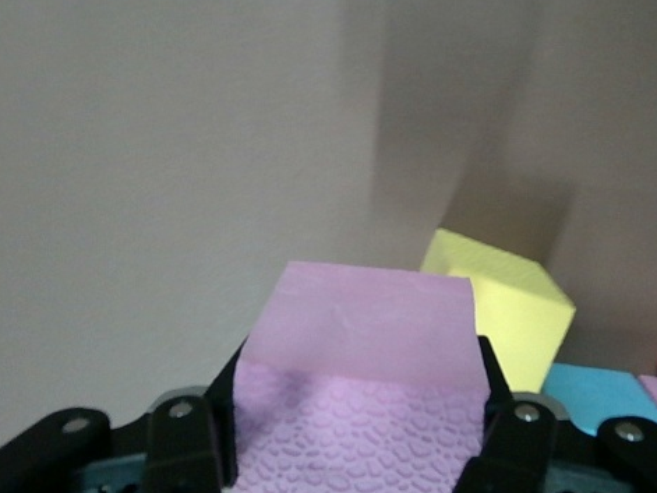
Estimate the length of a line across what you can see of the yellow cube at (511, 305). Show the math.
Actual size ≈ 8.0 cm
Opposite edges: (457, 233), (553, 361)
Apparent size = √((553 - 457)² + (361 - 233)²) = 160 px
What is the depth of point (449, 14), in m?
0.267
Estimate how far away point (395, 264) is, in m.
0.289
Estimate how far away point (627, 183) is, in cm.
28.6
